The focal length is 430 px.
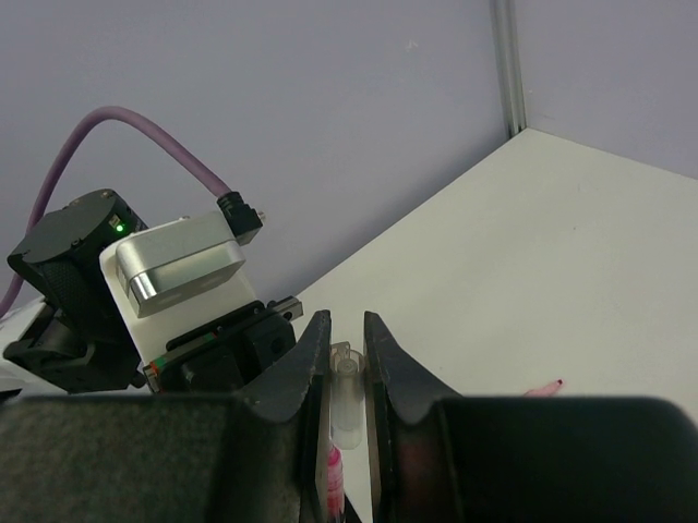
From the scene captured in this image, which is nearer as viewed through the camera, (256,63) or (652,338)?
(652,338)

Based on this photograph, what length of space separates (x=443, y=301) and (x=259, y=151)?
1.225 feet

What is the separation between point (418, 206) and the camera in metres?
0.901

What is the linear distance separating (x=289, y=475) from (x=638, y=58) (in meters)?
0.782

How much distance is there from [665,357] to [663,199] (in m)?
0.282

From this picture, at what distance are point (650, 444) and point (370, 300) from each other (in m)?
0.701

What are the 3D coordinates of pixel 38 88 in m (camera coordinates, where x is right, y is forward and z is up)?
(-0.370, 0.496, 0.209)

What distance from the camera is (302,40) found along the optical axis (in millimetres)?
620

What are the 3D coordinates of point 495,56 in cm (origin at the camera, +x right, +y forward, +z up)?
(27.3, 81.3, 40.4)

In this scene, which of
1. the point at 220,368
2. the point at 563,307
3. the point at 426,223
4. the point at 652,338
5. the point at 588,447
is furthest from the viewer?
the point at 426,223

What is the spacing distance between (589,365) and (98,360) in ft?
1.737

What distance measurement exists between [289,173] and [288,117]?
3.65 inches

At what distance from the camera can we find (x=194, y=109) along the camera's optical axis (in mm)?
592

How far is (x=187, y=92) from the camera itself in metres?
0.577

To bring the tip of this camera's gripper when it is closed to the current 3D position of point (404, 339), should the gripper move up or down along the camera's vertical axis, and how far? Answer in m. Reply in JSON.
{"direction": "down", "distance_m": 0.093}

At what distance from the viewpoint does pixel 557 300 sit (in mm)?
606

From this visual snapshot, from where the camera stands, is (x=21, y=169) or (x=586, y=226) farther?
(x=586, y=226)

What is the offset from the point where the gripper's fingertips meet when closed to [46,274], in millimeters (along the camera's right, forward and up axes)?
(-153, 64, 15)

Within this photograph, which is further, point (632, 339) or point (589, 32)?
point (589, 32)

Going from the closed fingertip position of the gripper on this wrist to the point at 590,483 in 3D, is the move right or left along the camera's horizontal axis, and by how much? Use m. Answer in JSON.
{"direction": "right", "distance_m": 0.019}

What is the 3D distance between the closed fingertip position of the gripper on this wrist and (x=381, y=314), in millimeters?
559

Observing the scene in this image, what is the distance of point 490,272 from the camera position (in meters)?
0.680

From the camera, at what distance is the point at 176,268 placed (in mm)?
156

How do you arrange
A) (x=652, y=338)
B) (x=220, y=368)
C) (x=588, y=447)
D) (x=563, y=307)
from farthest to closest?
(x=563, y=307)
(x=652, y=338)
(x=220, y=368)
(x=588, y=447)

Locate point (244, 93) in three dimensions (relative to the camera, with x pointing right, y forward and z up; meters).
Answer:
(-0.157, 0.616, 0.251)

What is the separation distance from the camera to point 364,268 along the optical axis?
78.9 centimetres

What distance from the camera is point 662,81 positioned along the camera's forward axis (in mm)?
612
